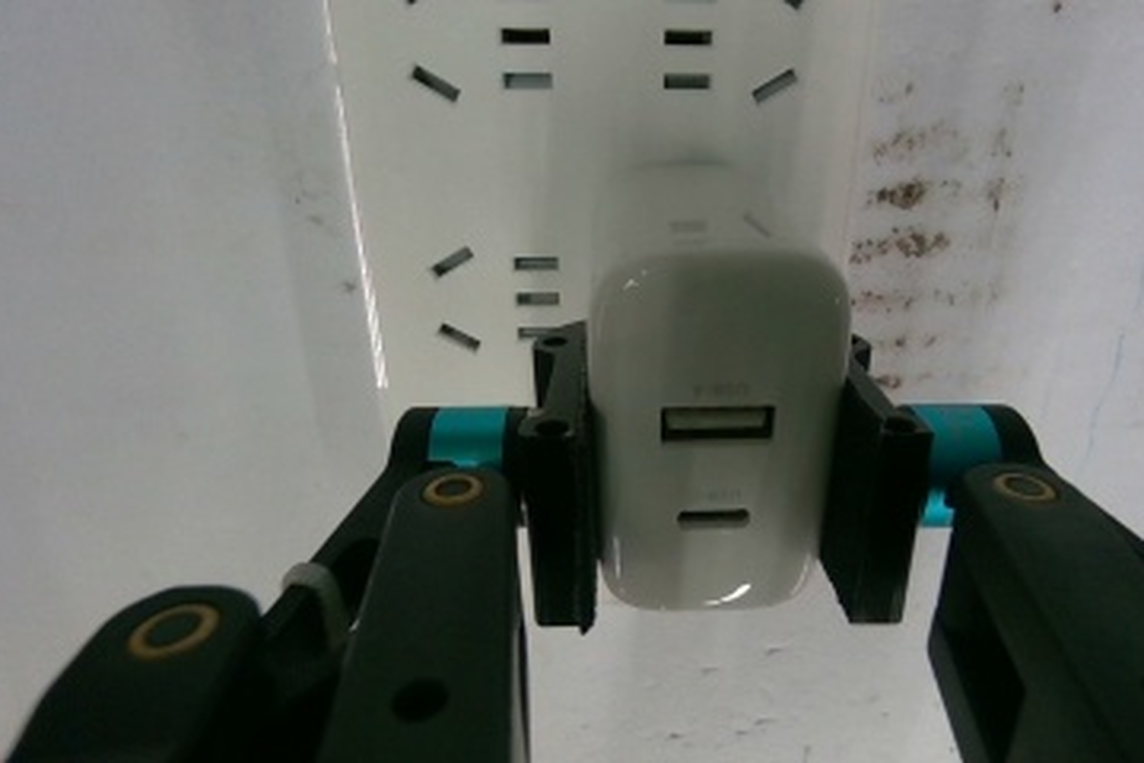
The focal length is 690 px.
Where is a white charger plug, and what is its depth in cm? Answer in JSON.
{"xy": [719, 300], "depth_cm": 8.6}
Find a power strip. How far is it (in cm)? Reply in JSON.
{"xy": [519, 96], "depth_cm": 11.3}
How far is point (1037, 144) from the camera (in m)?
0.148
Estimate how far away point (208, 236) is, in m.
0.145
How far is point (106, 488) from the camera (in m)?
0.166
